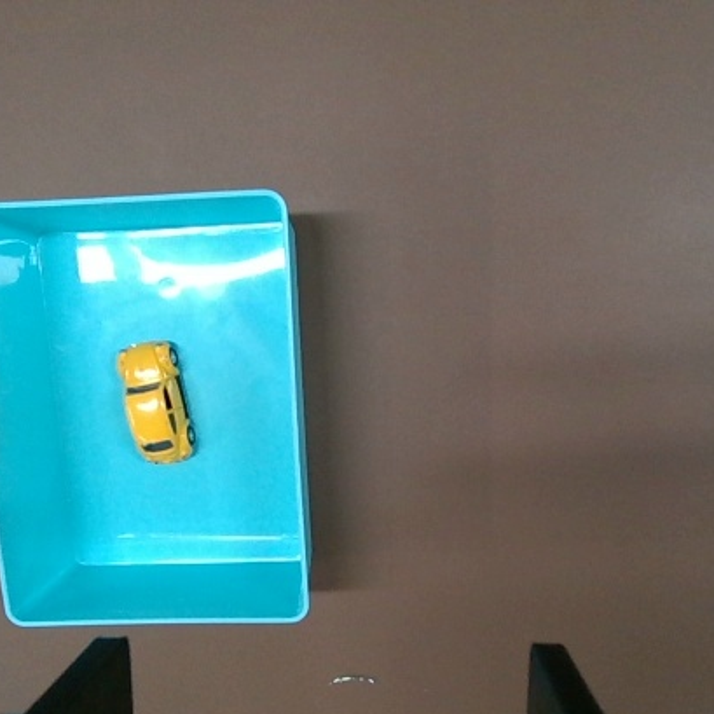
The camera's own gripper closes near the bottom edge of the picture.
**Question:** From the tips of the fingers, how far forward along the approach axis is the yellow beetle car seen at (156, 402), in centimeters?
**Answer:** The yellow beetle car seen at (156, 402) is 40.7 cm ahead.

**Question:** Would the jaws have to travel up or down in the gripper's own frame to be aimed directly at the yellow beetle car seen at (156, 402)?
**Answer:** In gripper coordinates, the vertical direction toward the yellow beetle car seen at (156, 402) is up.

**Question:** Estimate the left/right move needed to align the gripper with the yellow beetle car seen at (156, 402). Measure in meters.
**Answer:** 0.172 m left, roughly.

